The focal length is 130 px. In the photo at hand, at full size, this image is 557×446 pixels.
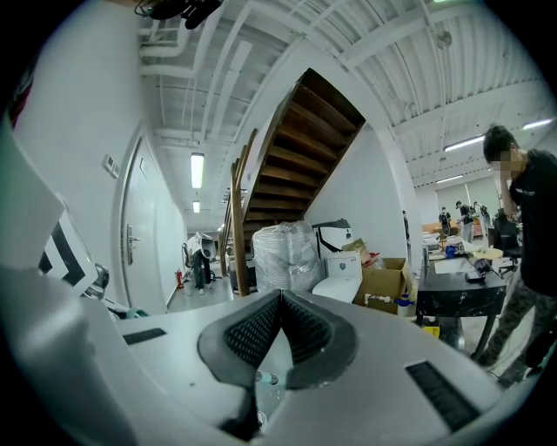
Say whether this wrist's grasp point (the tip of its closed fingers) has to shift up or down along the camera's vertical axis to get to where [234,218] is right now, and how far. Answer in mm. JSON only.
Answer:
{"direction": "up", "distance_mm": 128}

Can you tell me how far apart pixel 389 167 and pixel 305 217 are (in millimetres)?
1839

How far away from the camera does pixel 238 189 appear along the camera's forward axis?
2257 millimetres

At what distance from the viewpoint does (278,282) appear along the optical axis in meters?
1.28

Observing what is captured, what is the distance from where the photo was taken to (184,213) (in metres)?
4.85

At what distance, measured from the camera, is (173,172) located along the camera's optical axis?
2612mm

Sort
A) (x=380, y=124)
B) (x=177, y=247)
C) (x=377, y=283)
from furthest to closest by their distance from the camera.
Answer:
1. (x=177, y=247)
2. (x=380, y=124)
3. (x=377, y=283)

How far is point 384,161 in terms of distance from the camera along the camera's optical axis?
1580mm

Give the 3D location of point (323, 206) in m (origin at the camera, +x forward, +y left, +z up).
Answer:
(2.479, -0.847, 0.325)

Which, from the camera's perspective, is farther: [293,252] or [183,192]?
[183,192]

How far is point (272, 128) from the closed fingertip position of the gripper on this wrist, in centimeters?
176.6

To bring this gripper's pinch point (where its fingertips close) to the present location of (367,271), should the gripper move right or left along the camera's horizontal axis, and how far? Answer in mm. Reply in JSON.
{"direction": "right", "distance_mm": 1030}

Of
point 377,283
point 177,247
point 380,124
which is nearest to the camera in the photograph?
point 377,283

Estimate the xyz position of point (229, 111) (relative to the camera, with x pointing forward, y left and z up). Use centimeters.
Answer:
(148.8, 72.1, 158.5)

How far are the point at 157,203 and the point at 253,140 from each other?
2.10 metres

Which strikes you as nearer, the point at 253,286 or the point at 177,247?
the point at 253,286

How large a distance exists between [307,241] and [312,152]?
1423mm

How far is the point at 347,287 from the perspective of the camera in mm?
1060

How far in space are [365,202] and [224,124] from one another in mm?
2522

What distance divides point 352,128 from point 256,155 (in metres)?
1.66

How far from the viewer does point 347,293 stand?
100.5 cm

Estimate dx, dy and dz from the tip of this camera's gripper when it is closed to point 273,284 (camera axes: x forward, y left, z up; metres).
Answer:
(1.219, 0.058, -0.604)

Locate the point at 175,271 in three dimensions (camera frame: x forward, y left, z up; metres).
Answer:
(2.773, 2.702, -1.260)

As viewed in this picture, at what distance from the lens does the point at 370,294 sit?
4.075 feet

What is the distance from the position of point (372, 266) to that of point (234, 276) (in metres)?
2.27

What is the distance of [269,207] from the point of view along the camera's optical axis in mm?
2267

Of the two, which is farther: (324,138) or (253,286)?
(253,286)
